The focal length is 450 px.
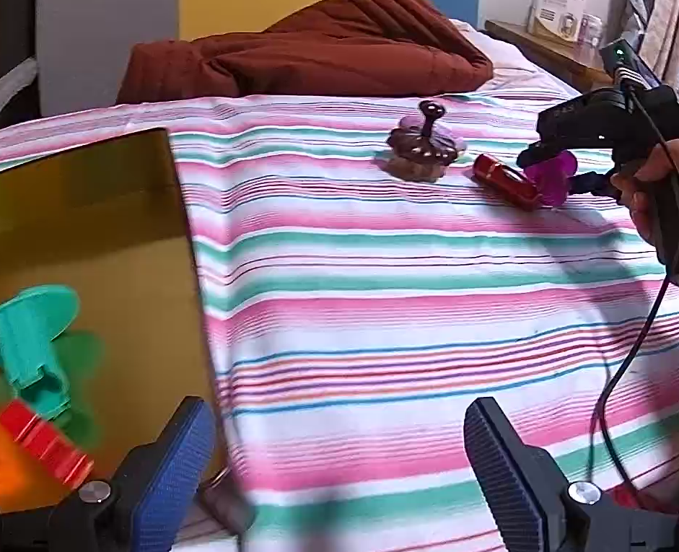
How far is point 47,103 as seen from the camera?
33.48 inches

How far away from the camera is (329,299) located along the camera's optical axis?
247mm

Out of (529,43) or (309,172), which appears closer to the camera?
(309,172)

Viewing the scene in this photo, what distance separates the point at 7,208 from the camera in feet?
0.904

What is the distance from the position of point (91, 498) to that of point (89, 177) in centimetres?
29.3

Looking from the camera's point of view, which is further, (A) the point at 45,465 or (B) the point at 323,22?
(B) the point at 323,22

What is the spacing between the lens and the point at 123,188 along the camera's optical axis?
313 mm

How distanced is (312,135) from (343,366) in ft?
0.894

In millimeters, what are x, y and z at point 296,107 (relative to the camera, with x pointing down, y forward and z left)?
(-188, 470, 48)

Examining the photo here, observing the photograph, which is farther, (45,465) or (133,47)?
(133,47)

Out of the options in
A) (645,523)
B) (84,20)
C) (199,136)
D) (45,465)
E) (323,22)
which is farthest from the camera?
(84,20)

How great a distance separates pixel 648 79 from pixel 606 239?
0.485 ft

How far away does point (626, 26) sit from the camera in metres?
1.229

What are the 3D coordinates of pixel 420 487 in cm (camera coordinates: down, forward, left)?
(8.7, 16.8, -3.4)

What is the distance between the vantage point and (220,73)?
503 mm

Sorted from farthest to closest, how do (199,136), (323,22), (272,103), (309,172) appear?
(323,22), (272,103), (199,136), (309,172)

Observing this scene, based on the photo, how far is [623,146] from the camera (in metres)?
0.265

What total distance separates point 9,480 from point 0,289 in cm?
14.6

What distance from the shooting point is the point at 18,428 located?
137 millimetres

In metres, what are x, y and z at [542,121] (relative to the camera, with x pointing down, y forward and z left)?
(-0.120, 0.306, -0.158)

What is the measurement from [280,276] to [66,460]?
0.157 m

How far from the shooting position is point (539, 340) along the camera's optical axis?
0.238 metres

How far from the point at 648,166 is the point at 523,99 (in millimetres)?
432
